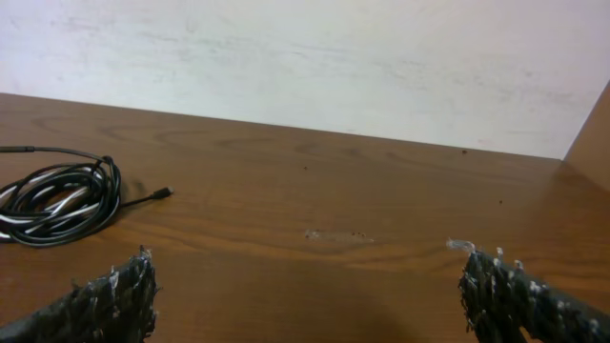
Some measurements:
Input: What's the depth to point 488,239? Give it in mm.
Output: That's 387 mm.
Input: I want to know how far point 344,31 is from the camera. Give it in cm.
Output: Close to 52.0 cm.
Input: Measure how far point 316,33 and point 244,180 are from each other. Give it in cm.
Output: ~28.2 cm
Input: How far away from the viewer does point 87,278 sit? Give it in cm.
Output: The camera is 27.0 cm from point 87,278.
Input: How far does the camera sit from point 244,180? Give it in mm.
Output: The camera is 431 mm from point 244,180.
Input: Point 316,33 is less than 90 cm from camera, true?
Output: Yes
